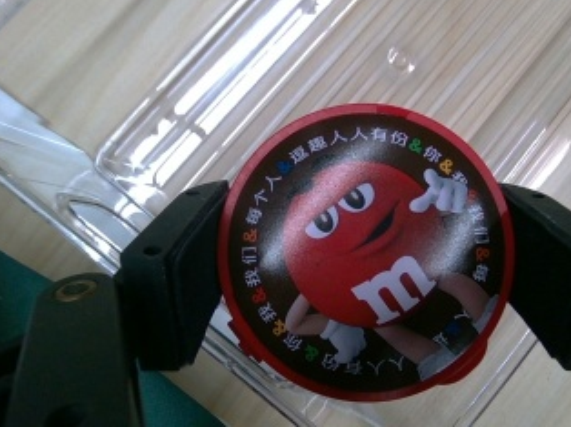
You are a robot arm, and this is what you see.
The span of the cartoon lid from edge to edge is 6.5 cm.
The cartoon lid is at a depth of 8.6 cm.
